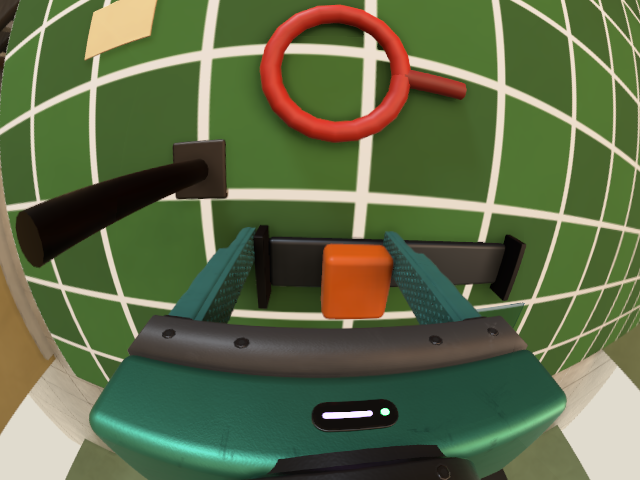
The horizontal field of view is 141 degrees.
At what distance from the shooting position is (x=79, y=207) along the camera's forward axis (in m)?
0.064

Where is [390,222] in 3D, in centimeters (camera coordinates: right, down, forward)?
(6.1, -1.5, 21.8)

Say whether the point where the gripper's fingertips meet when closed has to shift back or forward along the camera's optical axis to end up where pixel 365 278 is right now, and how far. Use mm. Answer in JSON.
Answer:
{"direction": "back", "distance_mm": 29}

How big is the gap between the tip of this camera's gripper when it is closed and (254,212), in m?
0.060

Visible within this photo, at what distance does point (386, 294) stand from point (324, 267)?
0.168 feet

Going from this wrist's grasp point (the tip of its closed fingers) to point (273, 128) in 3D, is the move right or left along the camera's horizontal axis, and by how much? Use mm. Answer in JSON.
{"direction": "left", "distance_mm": 36}

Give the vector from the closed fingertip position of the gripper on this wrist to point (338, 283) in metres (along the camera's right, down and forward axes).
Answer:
(0.013, 0.028, -0.028)

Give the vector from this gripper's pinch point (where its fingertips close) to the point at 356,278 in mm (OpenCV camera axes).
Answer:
(25, 24, -29)

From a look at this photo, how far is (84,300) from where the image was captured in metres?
0.240

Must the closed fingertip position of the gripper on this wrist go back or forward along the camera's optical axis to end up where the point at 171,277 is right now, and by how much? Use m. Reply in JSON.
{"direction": "forward", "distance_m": 0.022}

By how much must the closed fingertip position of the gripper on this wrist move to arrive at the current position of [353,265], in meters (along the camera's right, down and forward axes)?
(0.022, 0.015, -0.033)

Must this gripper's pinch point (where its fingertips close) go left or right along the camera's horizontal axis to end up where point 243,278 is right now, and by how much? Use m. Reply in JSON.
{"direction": "left", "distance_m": 0.050}

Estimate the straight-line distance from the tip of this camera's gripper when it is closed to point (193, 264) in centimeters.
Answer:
12.3

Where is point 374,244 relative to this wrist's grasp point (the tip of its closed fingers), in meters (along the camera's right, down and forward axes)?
(0.046, 0.001, 0.008)

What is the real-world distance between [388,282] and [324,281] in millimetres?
46

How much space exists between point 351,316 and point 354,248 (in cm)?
5.2

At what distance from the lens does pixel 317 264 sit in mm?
221

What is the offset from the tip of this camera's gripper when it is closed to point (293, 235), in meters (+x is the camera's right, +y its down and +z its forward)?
(-0.023, -0.007, 0.011)

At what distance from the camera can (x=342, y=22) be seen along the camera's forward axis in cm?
14.9

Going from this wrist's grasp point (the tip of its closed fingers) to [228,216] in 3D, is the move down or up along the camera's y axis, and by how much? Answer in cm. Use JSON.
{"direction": "up", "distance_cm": 2.3}
